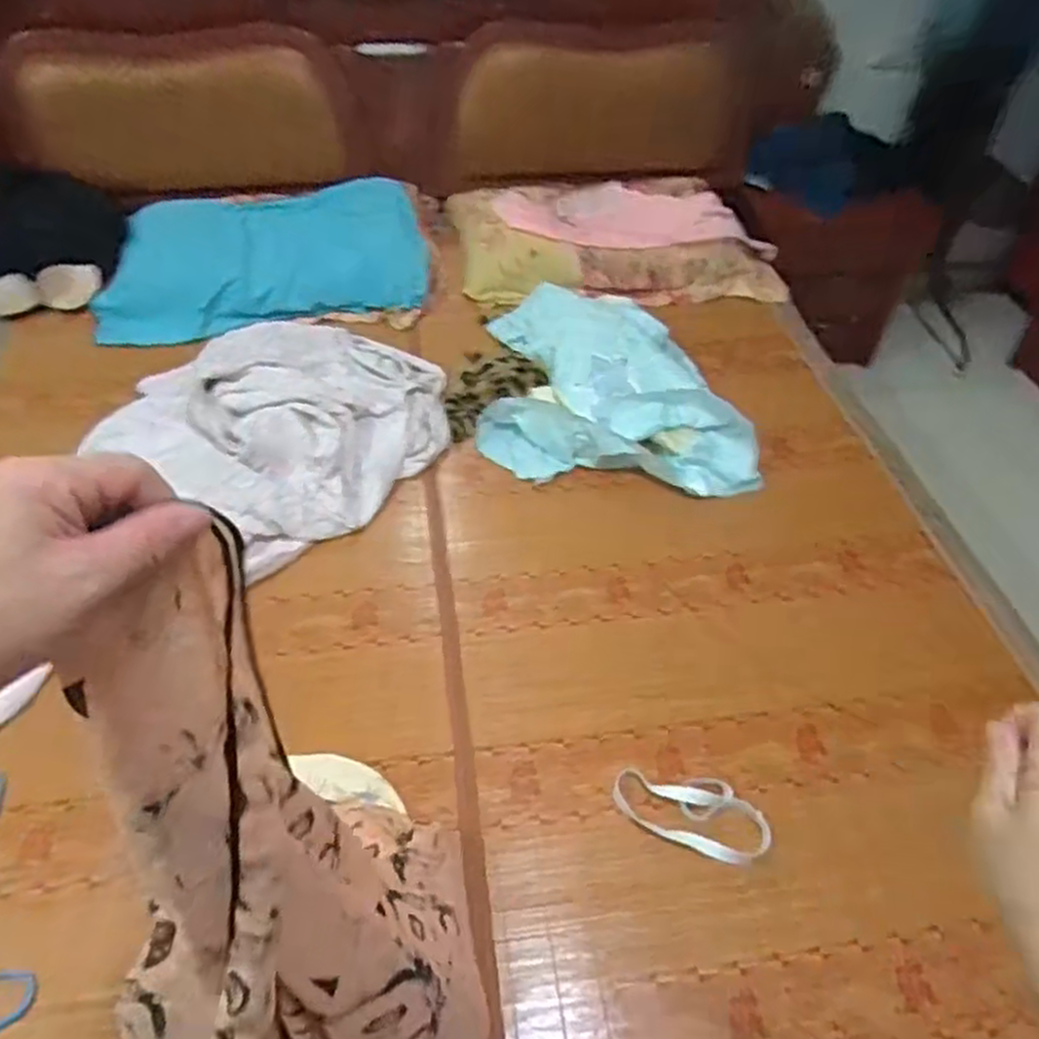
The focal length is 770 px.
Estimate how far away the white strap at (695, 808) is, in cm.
99.5
